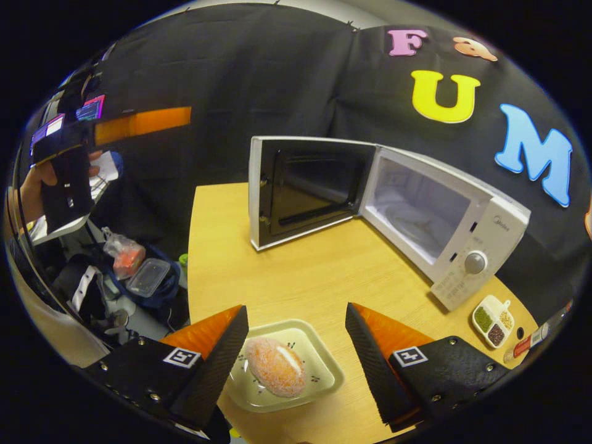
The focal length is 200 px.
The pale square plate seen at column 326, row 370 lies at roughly 8.0 inches from the camera.
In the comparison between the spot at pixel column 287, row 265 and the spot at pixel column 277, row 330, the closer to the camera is the spot at pixel column 277, row 330.
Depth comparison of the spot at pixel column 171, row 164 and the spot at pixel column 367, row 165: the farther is the spot at pixel column 171, row 164.
